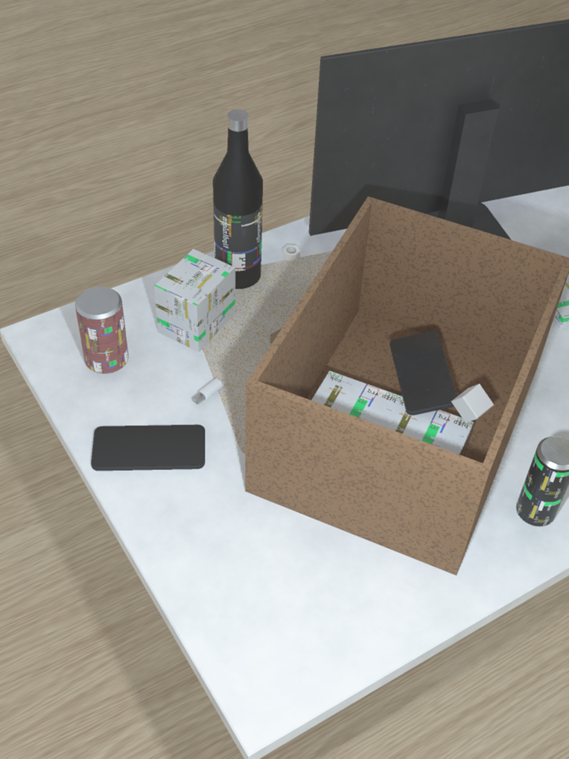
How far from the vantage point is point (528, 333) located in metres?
1.458

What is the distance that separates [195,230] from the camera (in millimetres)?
2661

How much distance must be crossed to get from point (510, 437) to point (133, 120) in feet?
6.439

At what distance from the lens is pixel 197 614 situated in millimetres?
1216

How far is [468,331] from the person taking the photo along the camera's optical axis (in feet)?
4.941

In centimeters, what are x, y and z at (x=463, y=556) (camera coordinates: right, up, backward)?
(22.6, -22.3, -125.2)

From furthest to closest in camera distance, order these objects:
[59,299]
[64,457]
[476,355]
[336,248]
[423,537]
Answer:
[59,299], [64,457], [476,355], [336,248], [423,537]

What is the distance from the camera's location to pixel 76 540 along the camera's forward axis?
200.4cm

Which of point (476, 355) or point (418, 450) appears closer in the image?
point (418, 450)

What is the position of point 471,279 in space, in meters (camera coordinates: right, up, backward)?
(0.271, 0.144, -1.435)

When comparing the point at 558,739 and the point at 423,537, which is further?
the point at 558,739

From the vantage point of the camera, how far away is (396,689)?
1817mm

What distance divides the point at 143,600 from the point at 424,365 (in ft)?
2.762

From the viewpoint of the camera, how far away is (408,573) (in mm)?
1265

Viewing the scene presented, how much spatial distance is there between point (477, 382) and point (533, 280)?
7.18 inches

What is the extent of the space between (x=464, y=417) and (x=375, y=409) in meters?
0.119

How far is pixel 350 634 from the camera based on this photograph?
120.6cm
